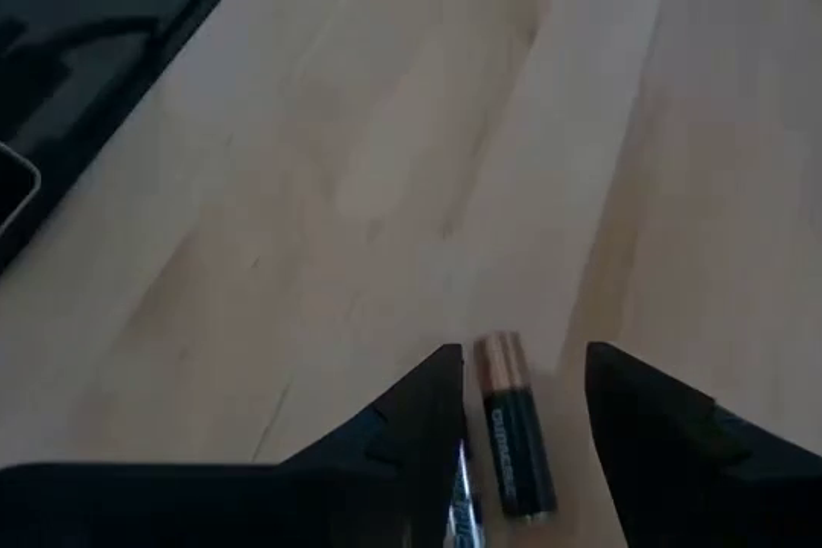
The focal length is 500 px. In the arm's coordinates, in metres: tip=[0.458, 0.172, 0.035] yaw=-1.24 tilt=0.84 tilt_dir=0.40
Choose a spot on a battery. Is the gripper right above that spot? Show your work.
Battery: at (525, 489)
Where the gripper would land: (519, 391)
Gap right in the image ≈ 0.000 m
Gap up in the image ≈ -0.024 m
Image right, in the arm's axes = (cos(yaw), sin(yaw)) = (cos(-1.24), sin(-1.24)) = (0.325, -0.946)
Image up, in the arm's axes = (-sin(yaw), cos(yaw)) = (0.946, 0.325)
Move = gap right × image right + gap up × image up = 0.000 × (0.325, -0.946) + (-0.024) × (0.946, 0.325) = (-0.023, -0.008) m
Goal = tip + move = (0.458, 0.172) + (-0.023, -0.008) = (0.435, 0.164) m
Distance to move = √((-0.023)² + (-0.008)²) = 0.024 m
Lined up (within 0.02 m)? 0.024 ≥ 0.02, so no
